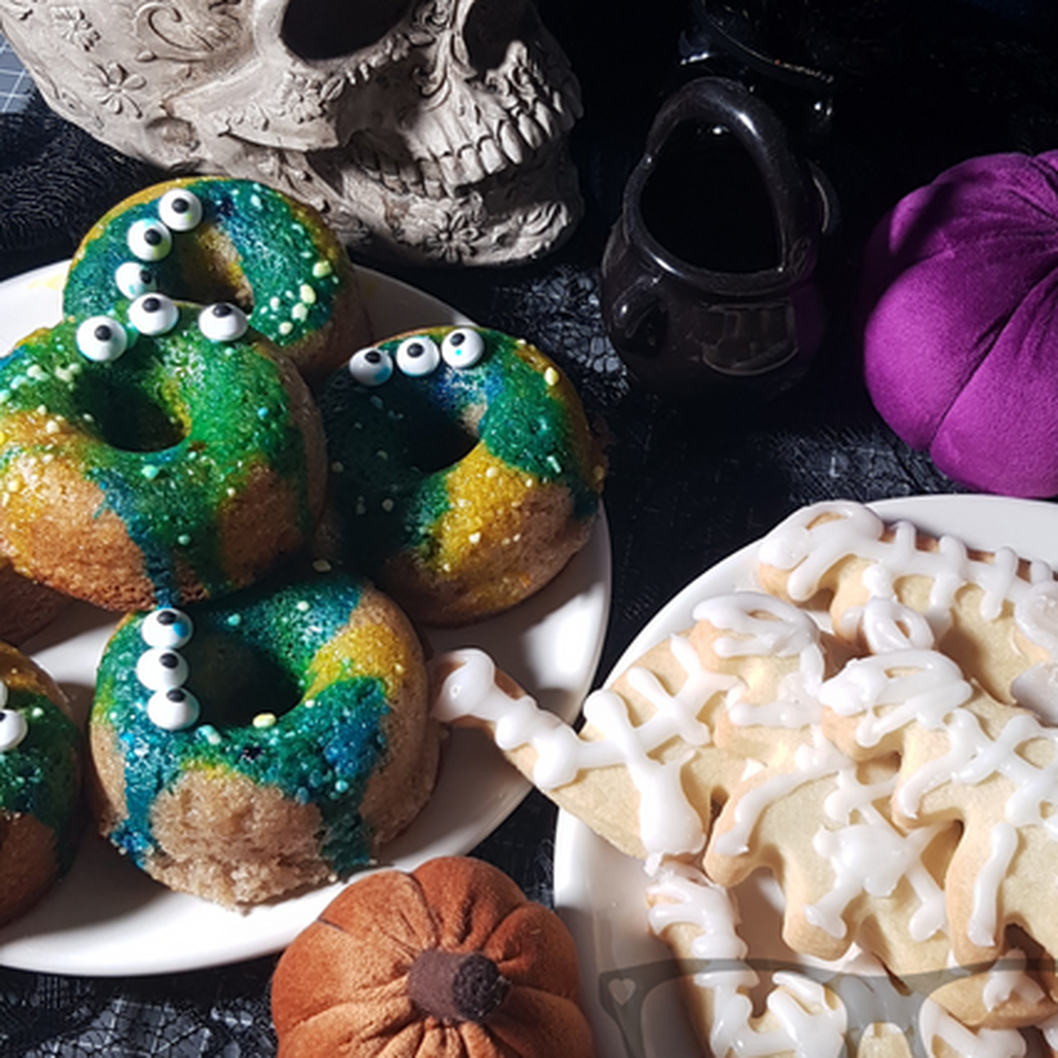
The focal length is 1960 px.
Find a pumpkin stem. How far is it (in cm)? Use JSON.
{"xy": [455, 984], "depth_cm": 41.1}
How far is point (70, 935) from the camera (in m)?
0.455
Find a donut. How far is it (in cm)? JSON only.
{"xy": [262, 736], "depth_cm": 45.0}
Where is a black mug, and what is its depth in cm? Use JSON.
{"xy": [716, 252], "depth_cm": 53.4}
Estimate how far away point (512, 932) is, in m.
0.432
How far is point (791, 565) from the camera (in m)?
0.480
